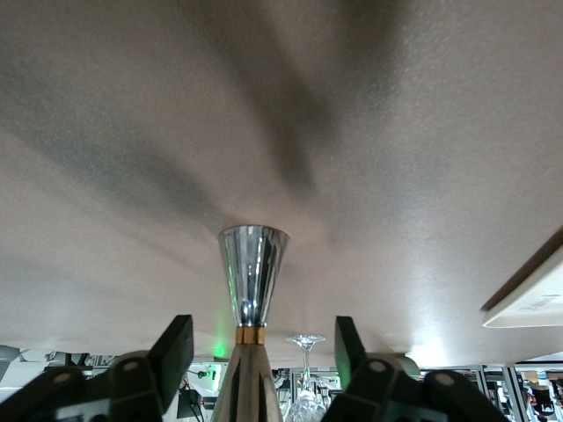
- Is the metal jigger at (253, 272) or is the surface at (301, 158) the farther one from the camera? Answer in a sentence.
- The metal jigger at (253, 272) lies farther out.
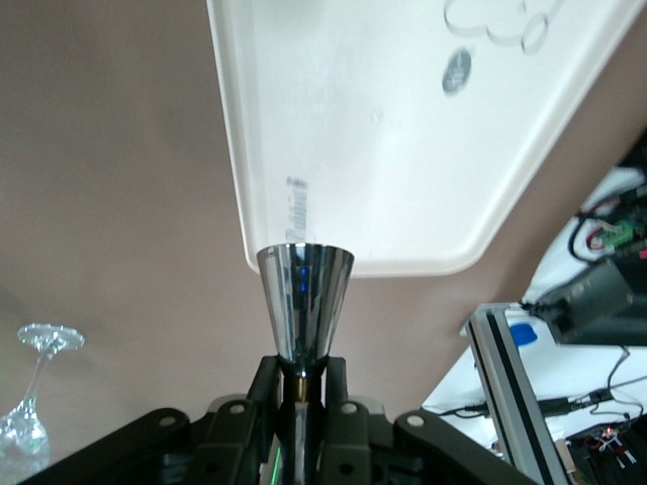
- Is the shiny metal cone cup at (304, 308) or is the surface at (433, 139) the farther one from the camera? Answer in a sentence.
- The surface at (433, 139) lies farther out.
